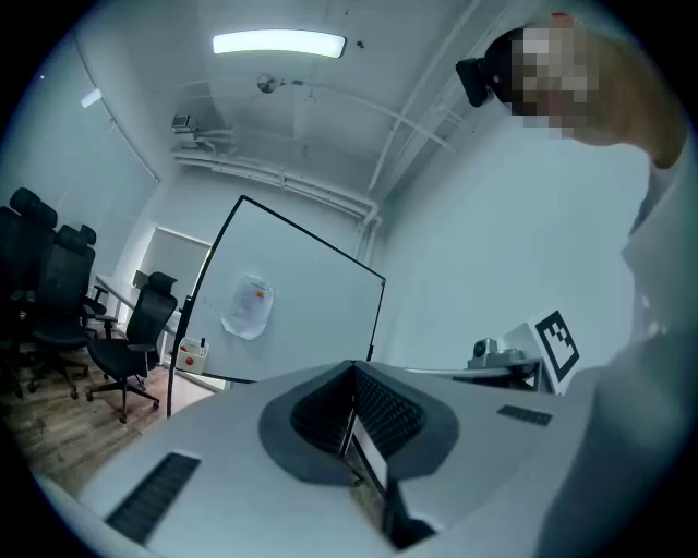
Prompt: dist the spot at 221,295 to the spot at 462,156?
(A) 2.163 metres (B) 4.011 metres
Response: (A) 2.163 metres

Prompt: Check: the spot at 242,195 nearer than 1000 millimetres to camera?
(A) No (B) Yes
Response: (B) Yes

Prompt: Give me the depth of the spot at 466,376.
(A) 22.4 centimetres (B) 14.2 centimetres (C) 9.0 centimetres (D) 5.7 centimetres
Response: (C) 9.0 centimetres

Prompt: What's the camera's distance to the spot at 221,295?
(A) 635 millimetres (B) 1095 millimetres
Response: (A) 635 millimetres

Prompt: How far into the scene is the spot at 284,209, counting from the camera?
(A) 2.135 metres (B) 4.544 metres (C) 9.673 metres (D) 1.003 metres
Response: (A) 2.135 metres

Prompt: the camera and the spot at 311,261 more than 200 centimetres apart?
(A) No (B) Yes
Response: (A) No

